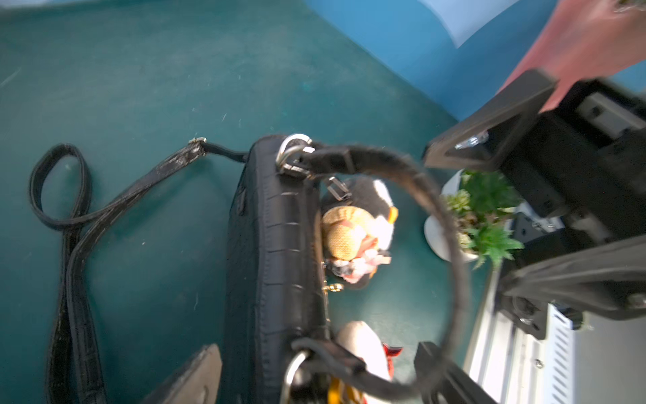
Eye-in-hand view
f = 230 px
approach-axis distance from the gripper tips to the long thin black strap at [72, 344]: 5 centimetres
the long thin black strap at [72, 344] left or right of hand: left
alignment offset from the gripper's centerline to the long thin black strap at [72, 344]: left: 18 centimetres and down: 7 centimetres
